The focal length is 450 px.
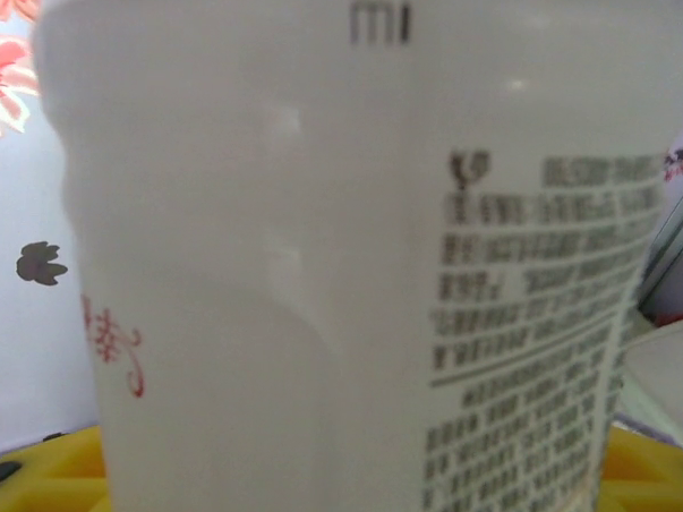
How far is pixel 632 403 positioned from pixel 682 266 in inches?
11.99

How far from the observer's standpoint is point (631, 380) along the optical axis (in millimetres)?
437

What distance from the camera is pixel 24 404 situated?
0.419 m

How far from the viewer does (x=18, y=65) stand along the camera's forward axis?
10.08 inches

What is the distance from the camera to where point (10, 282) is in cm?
33.9

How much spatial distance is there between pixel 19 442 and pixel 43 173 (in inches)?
12.20

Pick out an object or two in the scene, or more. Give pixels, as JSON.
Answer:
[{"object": "pale bottle", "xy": [325, 265]}]

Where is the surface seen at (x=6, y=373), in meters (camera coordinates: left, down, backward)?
(0.293, 0.103, -0.390)

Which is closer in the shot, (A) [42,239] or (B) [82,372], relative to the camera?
(A) [42,239]

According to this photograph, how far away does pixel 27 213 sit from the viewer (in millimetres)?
310

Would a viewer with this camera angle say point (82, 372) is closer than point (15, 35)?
No

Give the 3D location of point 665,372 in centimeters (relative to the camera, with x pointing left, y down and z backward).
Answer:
(-33.0, 11.8, -44.6)

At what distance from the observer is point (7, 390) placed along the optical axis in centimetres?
40.2

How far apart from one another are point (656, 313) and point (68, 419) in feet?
2.590

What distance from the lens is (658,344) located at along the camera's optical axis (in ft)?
1.546

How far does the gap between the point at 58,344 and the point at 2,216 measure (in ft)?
0.444

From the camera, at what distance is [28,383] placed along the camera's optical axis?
40.6 centimetres
